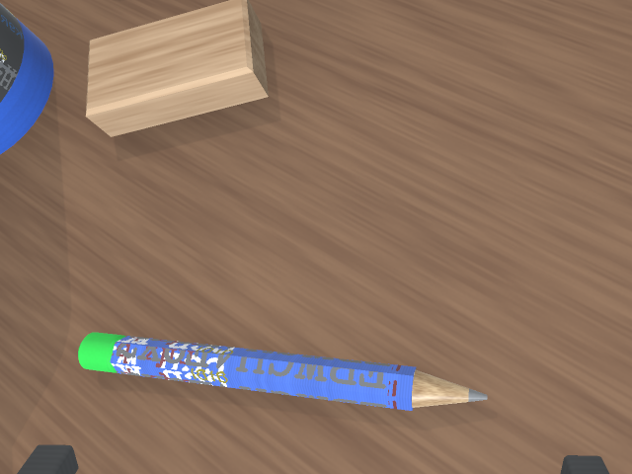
quick q: the block at 176,68 farther from cam than the pencil at 272,371?
A. No
B. Yes
B

Would you say the point at 145,109 sits under 8 cm away from the camera?
A. Yes
B. No
B

What distance separates the point at 582,29 from the camera?
A. 16.2 cm
B. 10.4 cm
C. 25.2 cm
A

What's the straight distance from the pencil at 272,371 over to the block at 176,68?
A. 6.0 cm
B. 10.2 cm
B

Taking 21 cm as the threshold, is the point at 588,43 beyond it from the camera?
A. No
B. Yes
A

What's the range from the camera to the point at 98,270?
A. 17.9 cm
B. 29.6 cm
A

Can you tell if the point at 214,91 is closer to the camera than the point at 490,273?
A. No
B. Yes
A

So how far away from us is the point at 162,411 in this picture?
A. 15.7 cm
B. 10.2 cm
A

